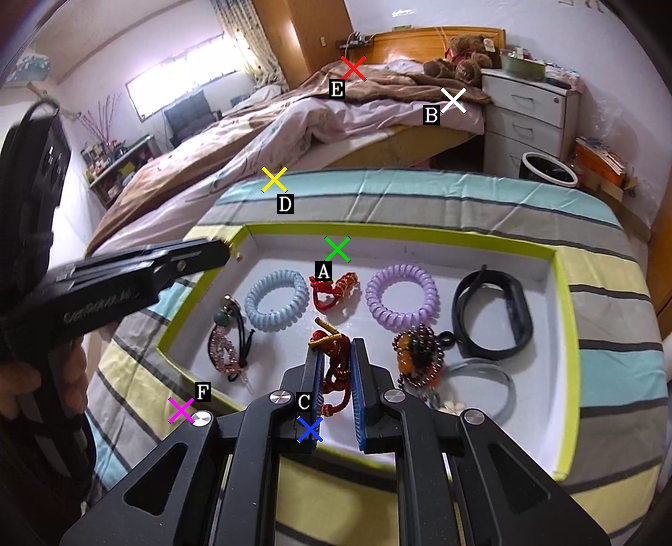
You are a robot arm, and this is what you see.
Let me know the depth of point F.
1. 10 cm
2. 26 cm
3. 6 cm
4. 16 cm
4
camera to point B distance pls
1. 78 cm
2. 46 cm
1
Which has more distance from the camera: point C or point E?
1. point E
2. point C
1
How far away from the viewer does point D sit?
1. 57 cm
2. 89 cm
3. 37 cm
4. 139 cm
3
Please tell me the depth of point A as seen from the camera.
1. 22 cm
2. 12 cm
1
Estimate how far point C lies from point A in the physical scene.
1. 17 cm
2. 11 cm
1
